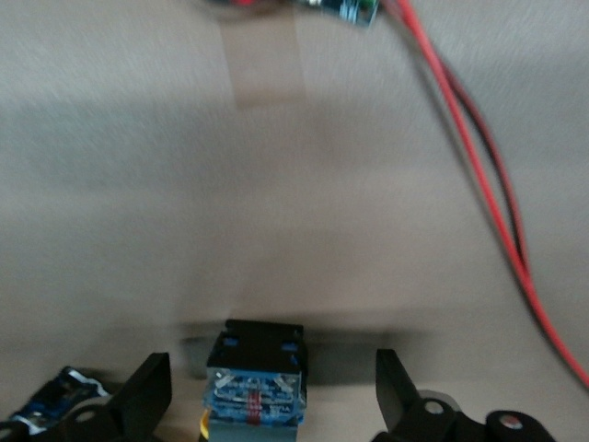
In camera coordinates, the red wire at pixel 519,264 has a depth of 129 mm.
